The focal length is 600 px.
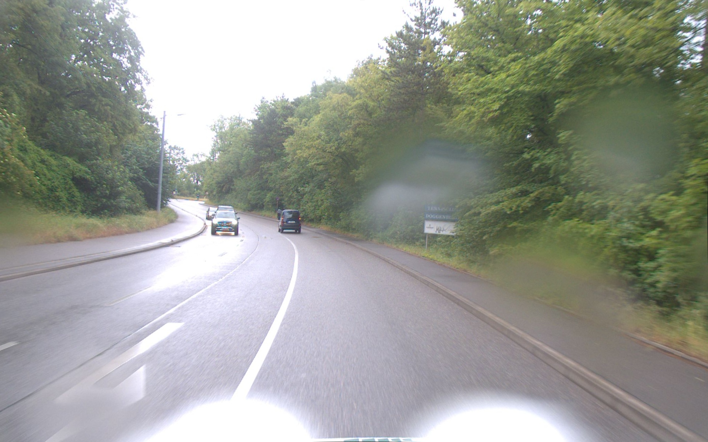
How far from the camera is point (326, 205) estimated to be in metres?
50.4

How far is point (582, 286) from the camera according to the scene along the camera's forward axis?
10904 mm

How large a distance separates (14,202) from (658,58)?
27718 millimetres

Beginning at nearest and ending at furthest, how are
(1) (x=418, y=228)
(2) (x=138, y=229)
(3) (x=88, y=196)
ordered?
(1) (x=418, y=228) < (3) (x=88, y=196) < (2) (x=138, y=229)

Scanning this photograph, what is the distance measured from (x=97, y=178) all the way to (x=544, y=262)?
26565mm

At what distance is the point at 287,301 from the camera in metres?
11.1

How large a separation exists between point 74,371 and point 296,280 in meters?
9.04

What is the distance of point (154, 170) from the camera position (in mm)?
57029

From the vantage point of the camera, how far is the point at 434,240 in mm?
27756

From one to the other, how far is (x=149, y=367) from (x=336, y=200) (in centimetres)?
4547

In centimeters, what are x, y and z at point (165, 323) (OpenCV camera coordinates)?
(-283, 147, 864)

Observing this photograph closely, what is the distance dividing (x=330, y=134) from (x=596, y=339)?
35474mm

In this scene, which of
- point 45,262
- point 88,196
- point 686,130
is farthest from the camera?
point 88,196

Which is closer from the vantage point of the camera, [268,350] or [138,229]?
[268,350]

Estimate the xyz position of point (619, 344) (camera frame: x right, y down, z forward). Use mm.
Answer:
(3071, 1439, 7038)

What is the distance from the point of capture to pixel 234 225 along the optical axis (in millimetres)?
42858

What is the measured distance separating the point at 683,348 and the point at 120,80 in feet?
138

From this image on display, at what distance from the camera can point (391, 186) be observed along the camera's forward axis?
33.7 m

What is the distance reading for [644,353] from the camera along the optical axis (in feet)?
21.8

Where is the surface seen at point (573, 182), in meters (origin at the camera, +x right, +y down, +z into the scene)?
(4.60, -0.72, 12.79)

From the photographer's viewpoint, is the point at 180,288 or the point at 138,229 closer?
the point at 180,288

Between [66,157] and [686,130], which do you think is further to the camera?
[66,157]

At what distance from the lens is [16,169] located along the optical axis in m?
25.6
